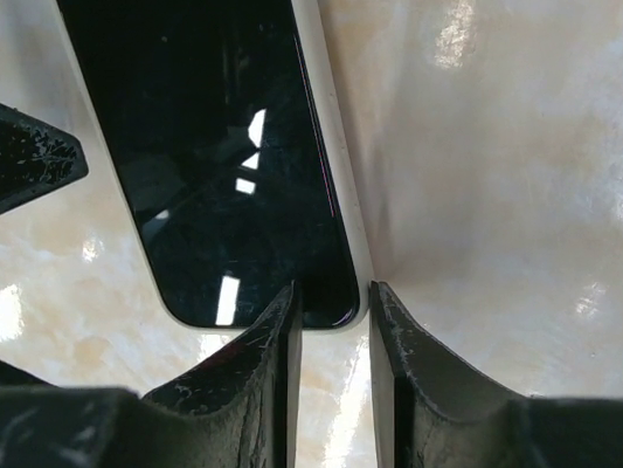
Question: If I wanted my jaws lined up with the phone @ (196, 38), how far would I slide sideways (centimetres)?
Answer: 3.6 centimetres to the left.

